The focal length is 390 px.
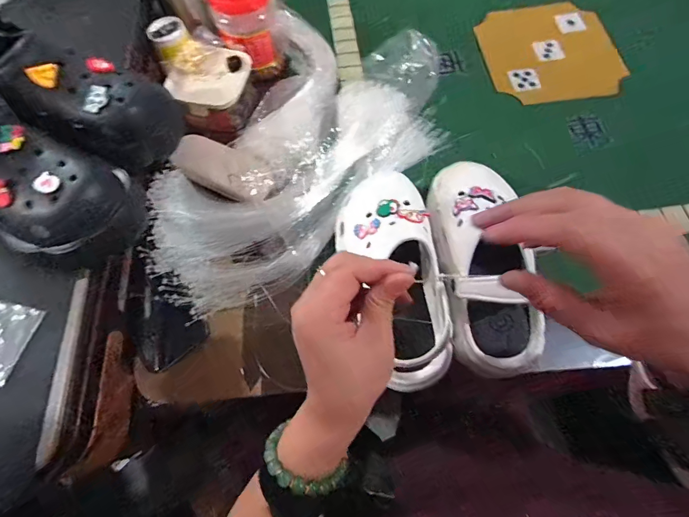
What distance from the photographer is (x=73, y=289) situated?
391 mm

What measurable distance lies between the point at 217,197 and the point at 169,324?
18.4 centimetres

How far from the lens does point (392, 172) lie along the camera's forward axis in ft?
1.579

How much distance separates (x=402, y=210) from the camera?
0.439 meters

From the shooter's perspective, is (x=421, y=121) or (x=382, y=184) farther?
(x=421, y=121)

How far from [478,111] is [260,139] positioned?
0.364 metres

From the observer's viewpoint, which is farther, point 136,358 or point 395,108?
point 395,108

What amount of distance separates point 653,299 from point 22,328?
0.494 m

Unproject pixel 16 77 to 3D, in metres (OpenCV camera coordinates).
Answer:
(-0.316, -0.174, 0.375)

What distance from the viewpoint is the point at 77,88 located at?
0.397 meters

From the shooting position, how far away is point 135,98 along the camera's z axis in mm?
405

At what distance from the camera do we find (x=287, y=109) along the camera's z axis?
551 millimetres

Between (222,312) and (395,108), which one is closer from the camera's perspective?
(222,312)

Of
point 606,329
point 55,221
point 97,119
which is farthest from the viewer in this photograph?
point 97,119

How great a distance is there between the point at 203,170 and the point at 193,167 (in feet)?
0.055

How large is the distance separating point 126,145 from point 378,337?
34.1 cm

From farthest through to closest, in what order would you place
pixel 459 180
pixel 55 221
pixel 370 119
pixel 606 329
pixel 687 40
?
pixel 687 40, pixel 370 119, pixel 459 180, pixel 55 221, pixel 606 329

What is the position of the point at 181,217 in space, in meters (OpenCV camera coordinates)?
(-0.214, -0.054, 0.509)

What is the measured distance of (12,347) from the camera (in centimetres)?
36.3

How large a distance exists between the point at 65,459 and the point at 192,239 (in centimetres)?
26.3

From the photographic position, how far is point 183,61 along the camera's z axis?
1.815 feet

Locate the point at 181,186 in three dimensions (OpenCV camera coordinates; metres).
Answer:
(-0.221, -0.098, 0.527)

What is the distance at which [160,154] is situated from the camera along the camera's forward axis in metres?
0.438
